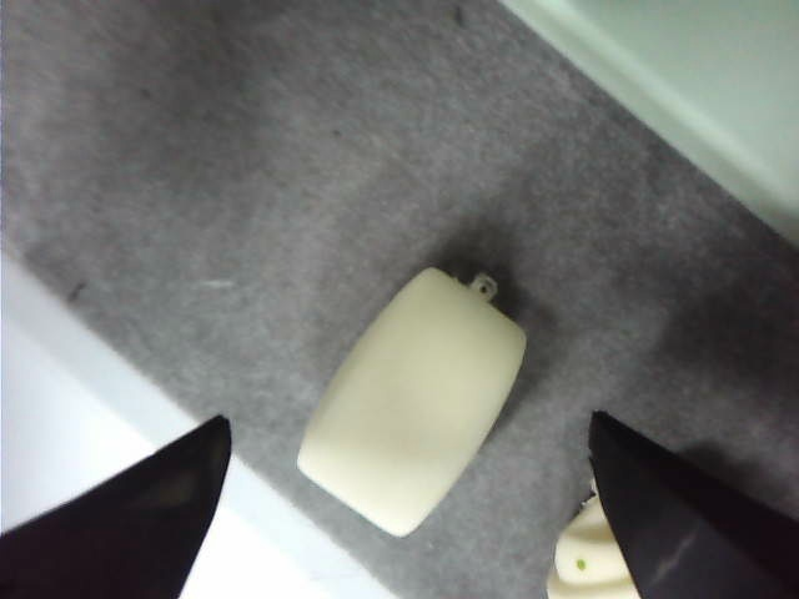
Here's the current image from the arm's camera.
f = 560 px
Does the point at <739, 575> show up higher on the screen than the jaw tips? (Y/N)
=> N
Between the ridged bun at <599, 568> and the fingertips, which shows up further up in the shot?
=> the fingertips
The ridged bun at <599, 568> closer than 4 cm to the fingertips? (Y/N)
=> N
